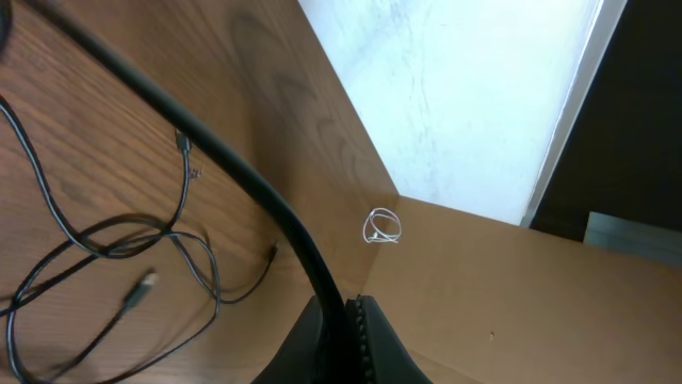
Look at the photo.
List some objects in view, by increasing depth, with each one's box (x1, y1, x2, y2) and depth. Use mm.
- black USB cable: [0, 95, 277, 384]; 283 mm
- white coiled cable: [362, 208, 402, 243]; 1024 mm

